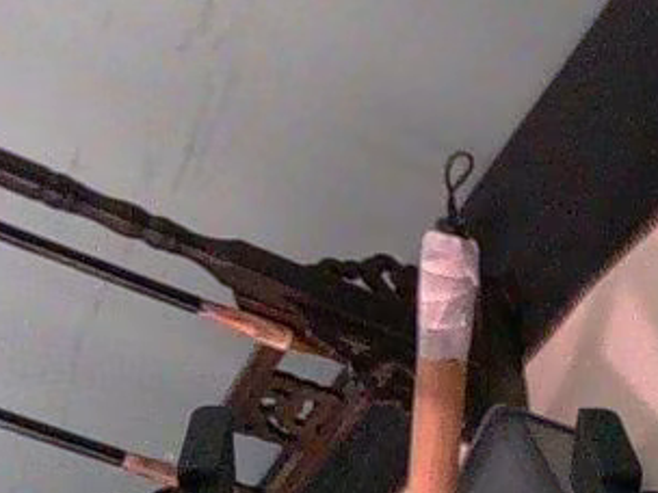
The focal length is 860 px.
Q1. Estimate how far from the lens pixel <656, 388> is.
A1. Maybe 27.5 centimetres.

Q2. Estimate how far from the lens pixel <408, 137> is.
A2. Maybe 48.9 centimetres.

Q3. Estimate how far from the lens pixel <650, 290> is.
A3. Maybe 29.6 centimetres.

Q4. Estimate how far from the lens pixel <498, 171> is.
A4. Maybe 47.3 centimetres.

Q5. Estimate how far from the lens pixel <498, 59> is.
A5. Maybe 44.9 centimetres.

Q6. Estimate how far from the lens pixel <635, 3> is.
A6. Maybe 38.4 centimetres.

